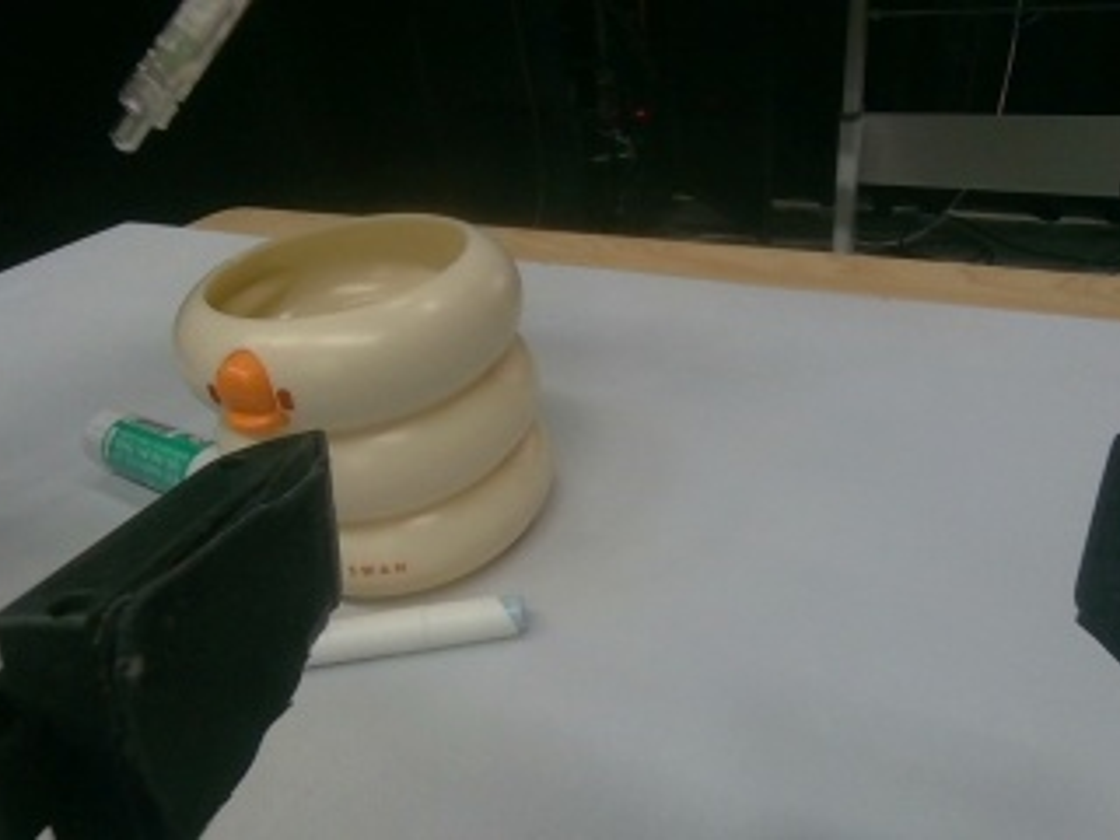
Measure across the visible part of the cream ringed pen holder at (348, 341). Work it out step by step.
Real size ≈ 12.5 cm
Edge pixels: (326, 231), (420, 590)
Size in the image = √((420 - 326)² + (590 - 231)²) = 371 px
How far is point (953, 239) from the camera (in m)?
1.897
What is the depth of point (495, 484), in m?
0.240
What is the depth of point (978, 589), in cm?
22.7
